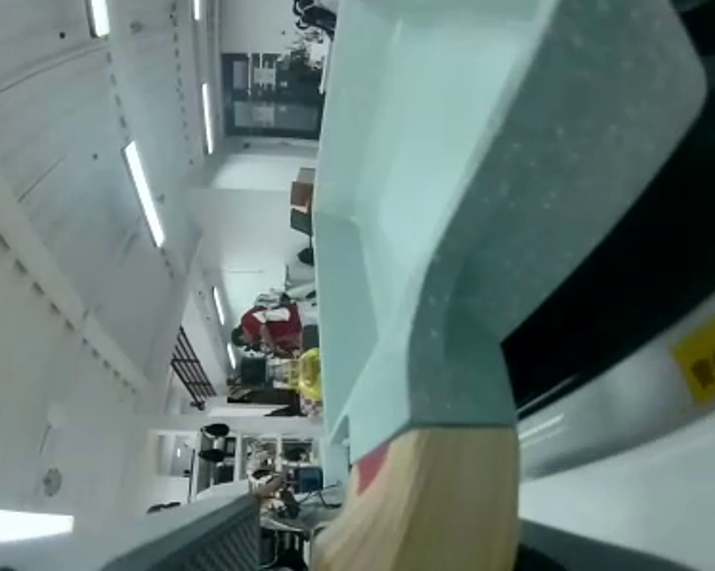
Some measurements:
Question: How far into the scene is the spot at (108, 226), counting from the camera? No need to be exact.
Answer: 260 centimeters

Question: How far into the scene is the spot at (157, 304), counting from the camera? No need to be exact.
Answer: 390 centimeters

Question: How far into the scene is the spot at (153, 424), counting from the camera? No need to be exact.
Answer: 289 centimeters

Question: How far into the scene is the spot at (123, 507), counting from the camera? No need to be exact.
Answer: 208 centimeters

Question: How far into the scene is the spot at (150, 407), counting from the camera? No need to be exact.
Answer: 304 centimeters

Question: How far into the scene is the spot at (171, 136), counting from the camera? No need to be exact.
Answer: 407 centimeters

